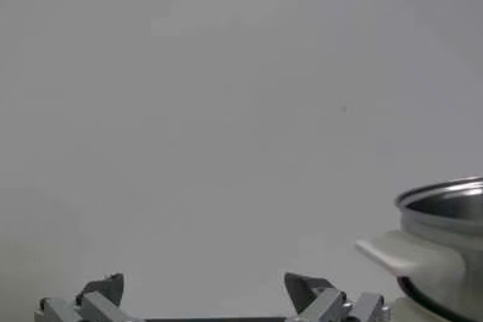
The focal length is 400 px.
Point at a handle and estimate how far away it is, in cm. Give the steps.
Position in the image: (404, 254)
Endpoints: (362, 252), (458, 254)
Size in the image = sqrt((458 - 362)^2 + (254 - 252)^2) = 96 px
True size ≈ 6.9 cm
Distance from the camera = focal length * true size / size in the image = 400 * 6.9 / 96 = 28.8 cm
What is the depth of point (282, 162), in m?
0.626
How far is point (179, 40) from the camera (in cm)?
61.7
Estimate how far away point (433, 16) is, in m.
0.580
